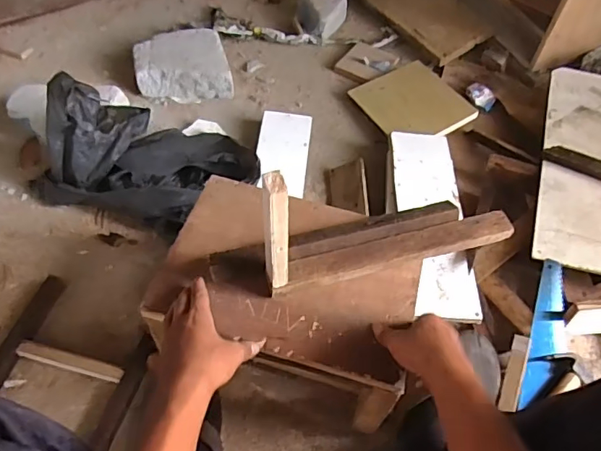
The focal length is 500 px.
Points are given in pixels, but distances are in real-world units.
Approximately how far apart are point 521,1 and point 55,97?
116.6cm

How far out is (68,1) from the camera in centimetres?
126.7

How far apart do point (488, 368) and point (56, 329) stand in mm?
658

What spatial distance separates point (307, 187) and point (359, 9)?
634 mm

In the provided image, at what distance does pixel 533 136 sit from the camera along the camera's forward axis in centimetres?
100.4

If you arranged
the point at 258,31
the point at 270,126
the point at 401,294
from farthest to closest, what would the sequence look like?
the point at 258,31, the point at 270,126, the point at 401,294

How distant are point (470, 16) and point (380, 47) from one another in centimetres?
24.4

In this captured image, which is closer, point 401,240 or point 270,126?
point 401,240

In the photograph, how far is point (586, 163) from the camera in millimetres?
939

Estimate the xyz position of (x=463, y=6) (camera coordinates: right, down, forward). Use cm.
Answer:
(42.8, -57.2, 129.4)

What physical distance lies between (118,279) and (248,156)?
1.025 ft

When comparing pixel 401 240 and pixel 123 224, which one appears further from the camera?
pixel 123 224

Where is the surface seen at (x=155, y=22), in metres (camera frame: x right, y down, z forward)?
(-0.368, -0.515, 1.274)

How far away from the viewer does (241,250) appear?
61.7 centimetres

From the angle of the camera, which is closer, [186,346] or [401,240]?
[186,346]

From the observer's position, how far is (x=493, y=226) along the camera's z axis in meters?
0.664

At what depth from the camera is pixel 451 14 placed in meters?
1.270

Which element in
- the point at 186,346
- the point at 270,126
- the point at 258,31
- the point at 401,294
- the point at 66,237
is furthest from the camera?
the point at 258,31

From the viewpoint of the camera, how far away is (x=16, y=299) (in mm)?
811

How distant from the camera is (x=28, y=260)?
857 millimetres

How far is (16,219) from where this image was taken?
906 millimetres

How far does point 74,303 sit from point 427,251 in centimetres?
55.4

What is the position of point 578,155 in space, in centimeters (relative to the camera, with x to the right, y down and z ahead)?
(53.5, -13.5, 94.9)
